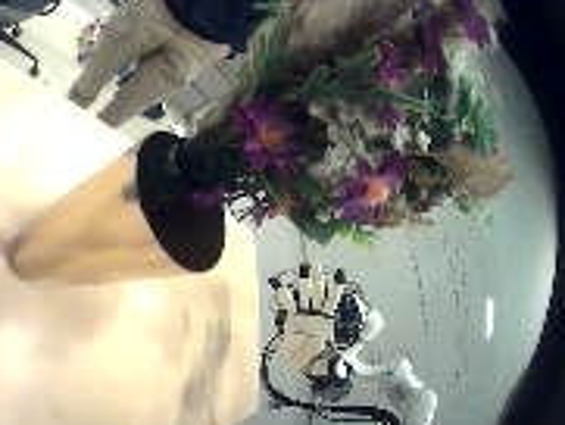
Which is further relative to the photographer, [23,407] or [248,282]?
[248,282]

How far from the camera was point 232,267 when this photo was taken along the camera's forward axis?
0.780 metres

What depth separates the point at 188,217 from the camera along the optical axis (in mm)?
161

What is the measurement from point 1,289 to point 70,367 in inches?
5.78

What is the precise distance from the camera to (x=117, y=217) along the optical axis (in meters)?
0.124

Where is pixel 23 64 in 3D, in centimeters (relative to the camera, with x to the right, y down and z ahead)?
(-144.4, -105.7, 68.6)

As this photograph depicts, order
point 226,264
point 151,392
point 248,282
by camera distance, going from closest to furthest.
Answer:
1. point 151,392
2. point 226,264
3. point 248,282

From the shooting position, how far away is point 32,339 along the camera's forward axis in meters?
0.143

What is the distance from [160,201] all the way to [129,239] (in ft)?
0.109

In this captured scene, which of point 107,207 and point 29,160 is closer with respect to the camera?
point 107,207

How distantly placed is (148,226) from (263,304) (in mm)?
1275

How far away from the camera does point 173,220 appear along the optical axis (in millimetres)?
148

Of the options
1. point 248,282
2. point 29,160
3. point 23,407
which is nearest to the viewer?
point 23,407

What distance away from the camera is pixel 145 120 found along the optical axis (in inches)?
69.89

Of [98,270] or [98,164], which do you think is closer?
[98,270]

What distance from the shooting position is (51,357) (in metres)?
0.161

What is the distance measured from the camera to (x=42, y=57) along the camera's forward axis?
2.700 feet

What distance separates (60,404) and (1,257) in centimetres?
21.9

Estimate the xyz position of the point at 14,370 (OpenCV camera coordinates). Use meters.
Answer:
(-0.255, 0.197, 0.108)

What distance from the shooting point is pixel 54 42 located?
37.49 inches

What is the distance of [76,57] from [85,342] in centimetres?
213.5

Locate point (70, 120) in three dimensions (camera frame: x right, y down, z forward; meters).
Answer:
(-0.339, -0.174, 0.272)
